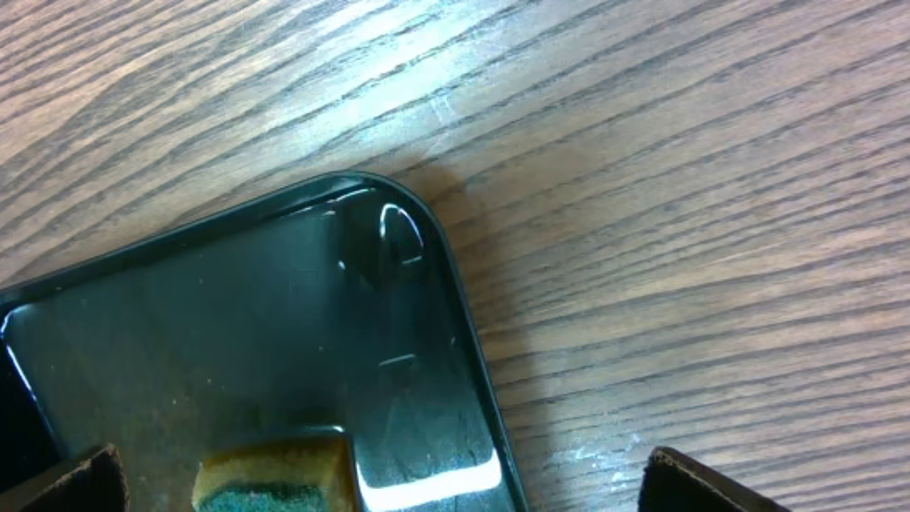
**Question:** whats the distance to the black tray near (264,326) from the gripper fingers
(in cm)
**Answer:** 10.3

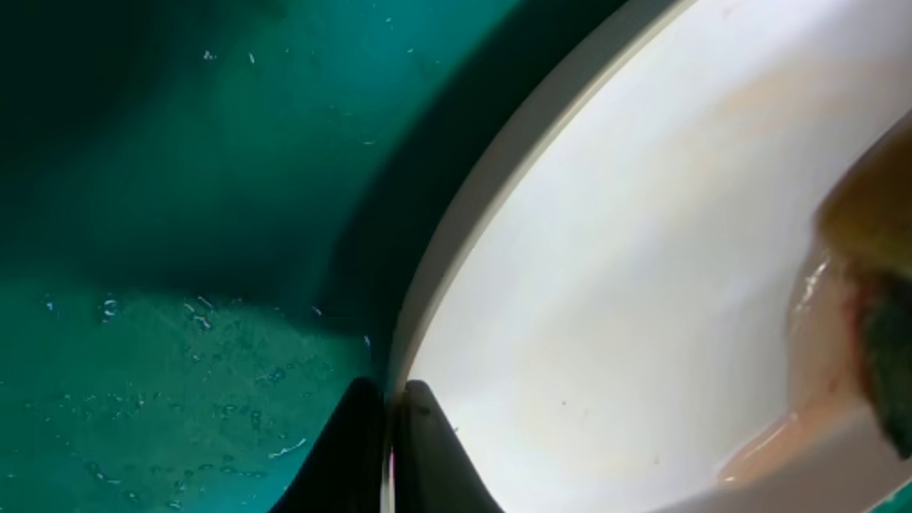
**Question:** whats the distance to the white plate near (592,335) from the gripper fingers
(in cm)
**Answer:** 5.0

